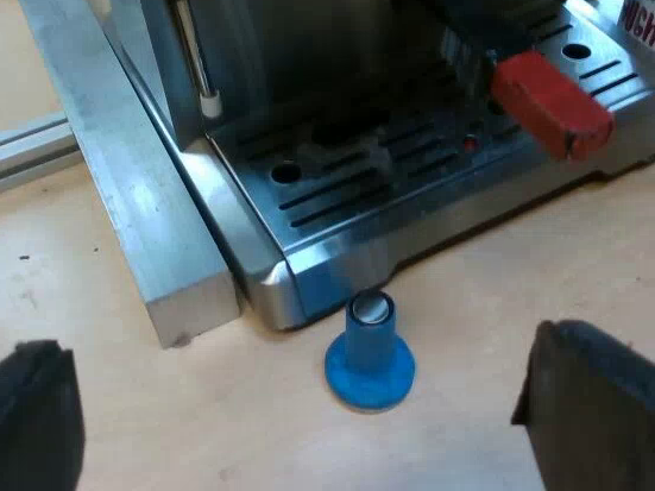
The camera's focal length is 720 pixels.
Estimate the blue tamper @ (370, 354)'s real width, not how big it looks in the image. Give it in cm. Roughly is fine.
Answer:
5 cm
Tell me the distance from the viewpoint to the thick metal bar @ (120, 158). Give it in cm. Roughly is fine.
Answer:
48 cm
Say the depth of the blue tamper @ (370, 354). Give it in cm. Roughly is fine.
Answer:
37 cm
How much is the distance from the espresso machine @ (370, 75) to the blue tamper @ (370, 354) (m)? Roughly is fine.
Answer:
0.21 m
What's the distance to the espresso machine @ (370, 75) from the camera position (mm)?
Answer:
496 mm
